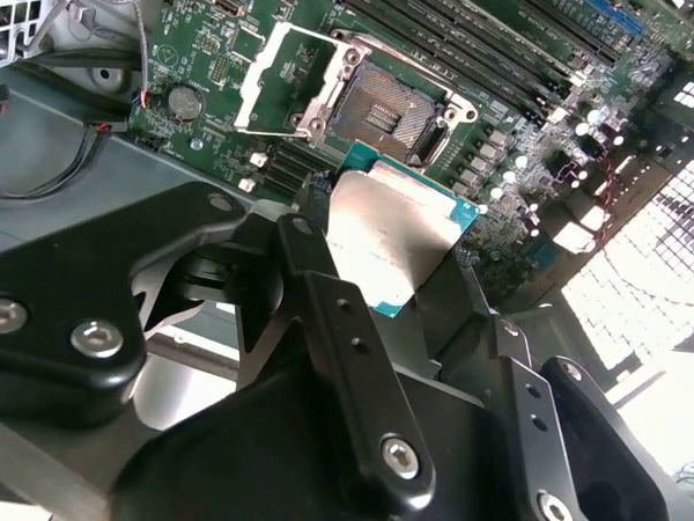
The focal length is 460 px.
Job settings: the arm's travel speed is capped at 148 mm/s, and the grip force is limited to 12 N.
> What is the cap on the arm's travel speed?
148 mm/s
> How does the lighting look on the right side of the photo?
It is very bright there, with some areas washed out to white.
> Does the spot at (72, 249) sit beyond the 5cm mark from the camera?
yes
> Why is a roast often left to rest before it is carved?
Resting helps the meat hold on to its juices when it is cut.
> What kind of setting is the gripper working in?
It is working over the inside of an open computer case with a green circuit board.
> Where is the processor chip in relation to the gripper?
The processor chip is held between the gripper's black fingers.
